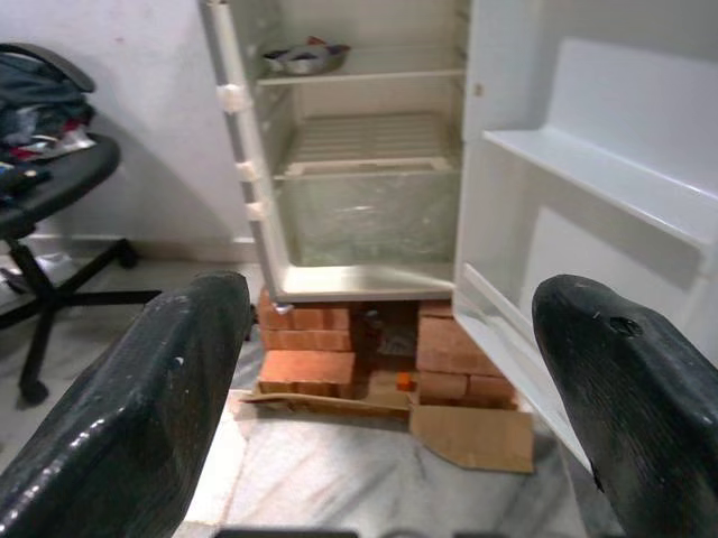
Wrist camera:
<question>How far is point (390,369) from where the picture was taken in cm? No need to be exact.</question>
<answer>It's 105 cm away.</answer>
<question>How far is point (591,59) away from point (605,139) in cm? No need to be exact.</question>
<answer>Just about 9 cm.</answer>
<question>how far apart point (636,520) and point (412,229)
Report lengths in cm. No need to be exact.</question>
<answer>They're about 88 cm apart.</answer>
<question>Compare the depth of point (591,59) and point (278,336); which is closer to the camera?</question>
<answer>Point (591,59) is in front.</answer>
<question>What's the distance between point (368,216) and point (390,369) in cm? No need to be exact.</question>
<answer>approx 36 cm</answer>
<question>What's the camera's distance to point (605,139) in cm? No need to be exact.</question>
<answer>About 49 cm from the camera.</answer>
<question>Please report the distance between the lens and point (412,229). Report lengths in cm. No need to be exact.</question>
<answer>Roughly 93 cm from the viewpoint.</answer>
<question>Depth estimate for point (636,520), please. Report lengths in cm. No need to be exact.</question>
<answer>It's roughly 7 cm from the lens.</answer>
